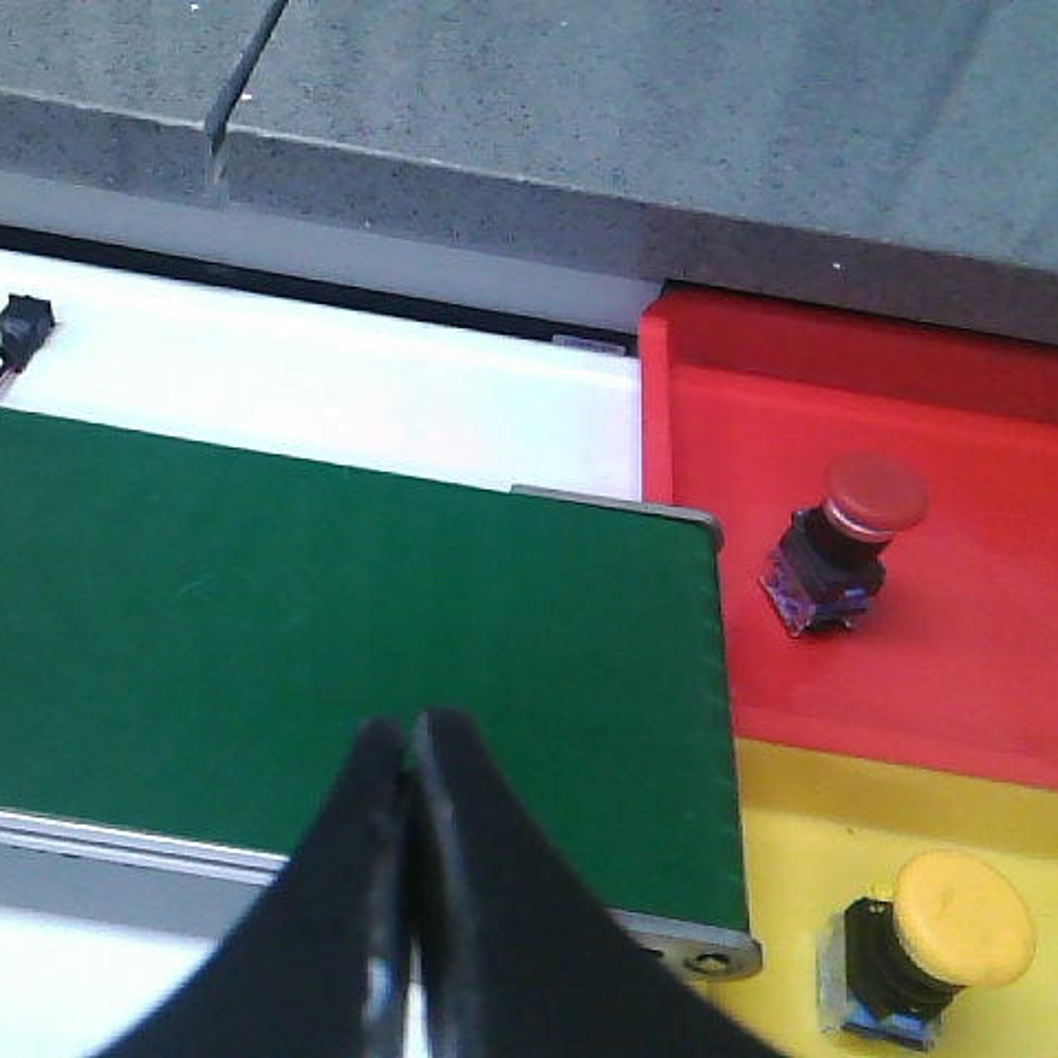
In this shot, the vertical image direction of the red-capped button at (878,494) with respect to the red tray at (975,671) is up.
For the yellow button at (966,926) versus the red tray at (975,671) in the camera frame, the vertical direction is down.
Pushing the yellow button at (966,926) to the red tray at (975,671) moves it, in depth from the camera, farther
